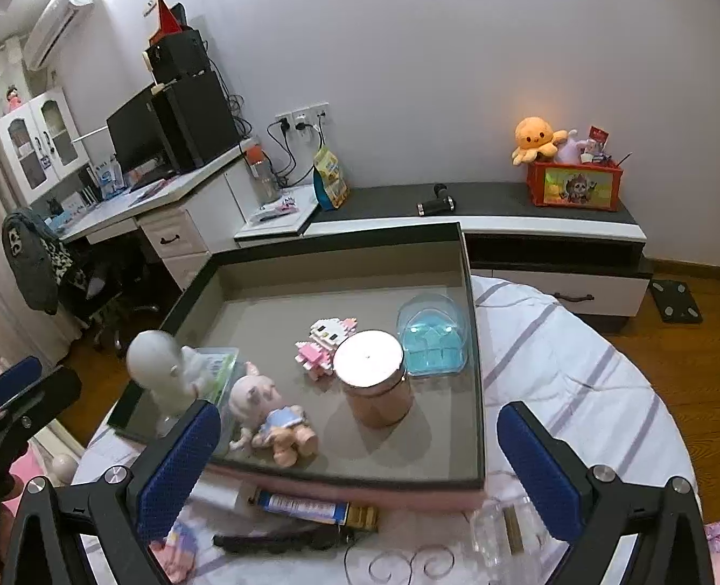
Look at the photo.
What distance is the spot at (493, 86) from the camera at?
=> about 36.8 inches
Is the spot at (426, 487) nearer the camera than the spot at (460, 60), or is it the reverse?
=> the spot at (426, 487)
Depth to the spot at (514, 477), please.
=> about 6.6 inches
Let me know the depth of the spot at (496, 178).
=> about 45.8 inches
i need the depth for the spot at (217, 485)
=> about 6.7 inches
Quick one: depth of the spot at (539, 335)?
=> about 9.5 inches
